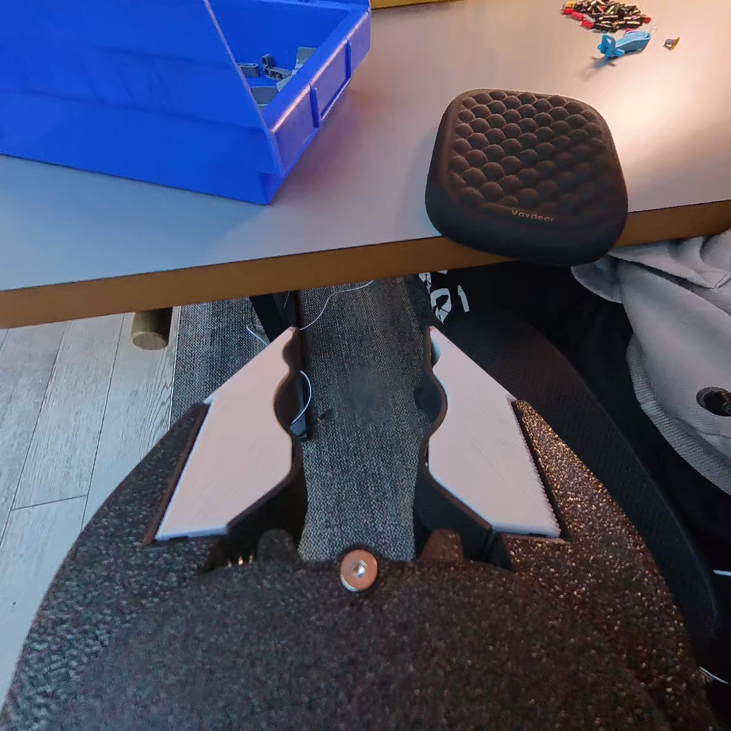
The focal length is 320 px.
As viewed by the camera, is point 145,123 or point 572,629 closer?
point 572,629

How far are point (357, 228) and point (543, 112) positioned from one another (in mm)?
179

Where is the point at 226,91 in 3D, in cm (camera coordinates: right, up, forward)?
(-6.7, 13.2, 15.7)

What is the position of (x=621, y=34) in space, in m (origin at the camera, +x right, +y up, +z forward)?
(0.299, 0.386, 0.376)

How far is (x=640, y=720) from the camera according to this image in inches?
1.51

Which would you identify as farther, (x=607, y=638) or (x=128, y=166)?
(x=128, y=166)

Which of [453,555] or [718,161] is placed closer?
[453,555]

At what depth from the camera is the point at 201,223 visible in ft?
0.697

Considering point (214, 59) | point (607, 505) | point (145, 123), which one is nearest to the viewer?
point (607, 505)

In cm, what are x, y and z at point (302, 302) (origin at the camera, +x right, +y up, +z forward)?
(-20.8, 20.3, 105.3)

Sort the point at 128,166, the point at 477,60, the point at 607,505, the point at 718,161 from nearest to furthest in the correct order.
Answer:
1. the point at 607,505
2. the point at 128,166
3. the point at 718,161
4. the point at 477,60

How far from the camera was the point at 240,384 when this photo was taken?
0.327 ft

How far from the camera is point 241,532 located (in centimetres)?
6.2

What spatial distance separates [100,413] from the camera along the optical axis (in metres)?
0.862

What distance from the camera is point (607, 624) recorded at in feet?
0.161

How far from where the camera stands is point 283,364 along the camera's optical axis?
10.9 cm

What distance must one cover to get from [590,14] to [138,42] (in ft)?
1.739

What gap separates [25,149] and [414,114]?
11.73 inches

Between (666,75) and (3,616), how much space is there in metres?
1.335

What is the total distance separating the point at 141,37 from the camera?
5.72 inches

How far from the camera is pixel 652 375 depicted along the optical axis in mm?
230

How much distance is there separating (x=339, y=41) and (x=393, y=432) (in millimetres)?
744

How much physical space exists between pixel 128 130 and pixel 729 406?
0.392m
